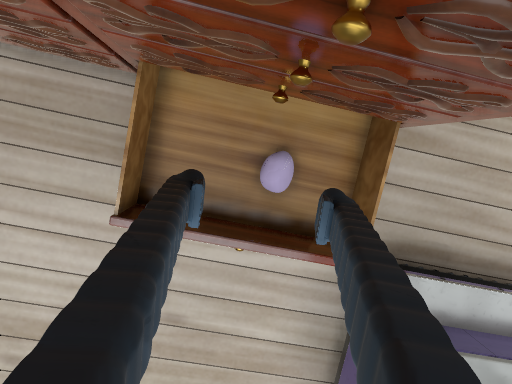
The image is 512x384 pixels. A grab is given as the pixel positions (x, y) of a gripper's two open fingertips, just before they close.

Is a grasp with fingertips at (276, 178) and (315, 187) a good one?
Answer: No

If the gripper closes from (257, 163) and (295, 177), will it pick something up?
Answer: Yes

